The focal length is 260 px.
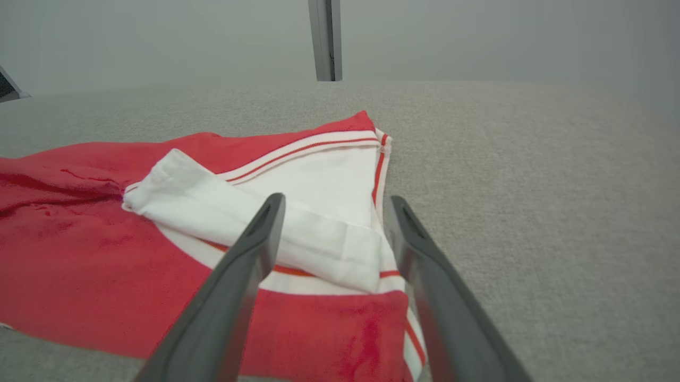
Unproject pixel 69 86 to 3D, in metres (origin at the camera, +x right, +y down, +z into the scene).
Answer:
(-0.797, -0.301, 0.728)

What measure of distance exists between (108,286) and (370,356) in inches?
5.42

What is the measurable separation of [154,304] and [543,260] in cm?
20.7

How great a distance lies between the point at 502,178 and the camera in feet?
0.606

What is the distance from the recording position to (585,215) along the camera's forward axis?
6.29 inches

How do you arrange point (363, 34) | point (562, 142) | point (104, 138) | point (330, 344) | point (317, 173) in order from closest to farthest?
point (330, 344) < point (317, 173) < point (562, 142) < point (104, 138) < point (363, 34)

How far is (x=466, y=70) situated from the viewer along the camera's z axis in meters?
0.563

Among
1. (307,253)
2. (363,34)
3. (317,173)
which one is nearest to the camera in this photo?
(307,253)

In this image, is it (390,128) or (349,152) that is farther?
(390,128)

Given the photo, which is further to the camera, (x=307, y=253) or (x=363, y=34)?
(x=363, y=34)

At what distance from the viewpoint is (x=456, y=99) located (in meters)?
0.282

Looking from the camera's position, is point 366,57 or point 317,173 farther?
point 366,57

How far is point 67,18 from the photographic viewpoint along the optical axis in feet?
1.934

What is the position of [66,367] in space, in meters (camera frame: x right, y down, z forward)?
(-0.130, 0.086, 0.114)

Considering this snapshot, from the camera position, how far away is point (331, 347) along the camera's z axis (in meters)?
0.109

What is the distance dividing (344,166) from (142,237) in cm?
13.2

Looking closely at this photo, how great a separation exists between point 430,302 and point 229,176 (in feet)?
0.506

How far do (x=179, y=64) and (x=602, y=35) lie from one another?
928mm

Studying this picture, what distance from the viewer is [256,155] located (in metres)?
0.190

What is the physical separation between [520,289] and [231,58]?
2.292ft

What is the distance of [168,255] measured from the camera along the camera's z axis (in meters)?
0.144

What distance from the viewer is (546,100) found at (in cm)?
27.8

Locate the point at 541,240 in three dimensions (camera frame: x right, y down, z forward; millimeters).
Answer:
(119, 31, 149)
